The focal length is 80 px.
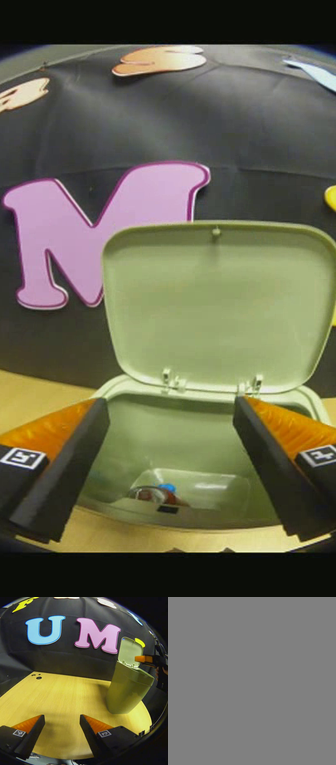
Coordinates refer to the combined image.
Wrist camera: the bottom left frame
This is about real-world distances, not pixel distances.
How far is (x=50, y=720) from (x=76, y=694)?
0.879ft

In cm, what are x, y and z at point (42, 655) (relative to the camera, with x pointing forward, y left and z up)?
(55.1, 34.6, 25.6)

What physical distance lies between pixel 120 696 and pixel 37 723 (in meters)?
0.355

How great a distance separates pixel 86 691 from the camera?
0.576 m

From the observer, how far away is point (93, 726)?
104 mm

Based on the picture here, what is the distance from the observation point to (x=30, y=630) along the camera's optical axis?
371mm

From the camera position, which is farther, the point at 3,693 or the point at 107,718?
the point at 3,693

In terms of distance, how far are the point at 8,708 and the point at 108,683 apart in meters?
0.865

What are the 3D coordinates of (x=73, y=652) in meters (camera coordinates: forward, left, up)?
(0.562, 0.067, 0.256)

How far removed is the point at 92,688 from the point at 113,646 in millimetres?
431

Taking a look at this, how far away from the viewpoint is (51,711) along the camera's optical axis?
33.6 cm

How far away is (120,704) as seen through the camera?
0.348 meters

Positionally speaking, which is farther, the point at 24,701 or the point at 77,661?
the point at 77,661

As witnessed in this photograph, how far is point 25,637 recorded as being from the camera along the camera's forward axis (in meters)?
0.399

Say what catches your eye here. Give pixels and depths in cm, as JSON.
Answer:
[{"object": "green bin", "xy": [126, 690], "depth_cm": 30.1}]

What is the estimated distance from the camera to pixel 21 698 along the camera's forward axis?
335 mm

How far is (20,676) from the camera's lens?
0.608 m

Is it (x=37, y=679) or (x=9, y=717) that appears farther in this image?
(x=37, y=679)
